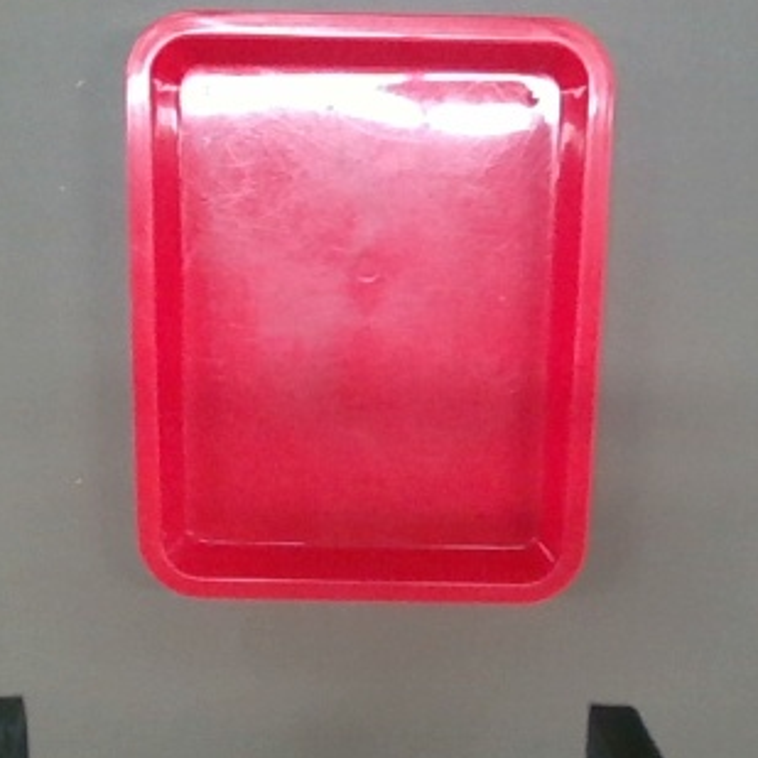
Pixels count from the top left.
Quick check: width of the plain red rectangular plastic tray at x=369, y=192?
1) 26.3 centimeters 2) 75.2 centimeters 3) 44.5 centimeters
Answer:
1
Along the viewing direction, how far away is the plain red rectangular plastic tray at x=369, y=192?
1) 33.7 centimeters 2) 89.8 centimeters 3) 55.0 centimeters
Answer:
3
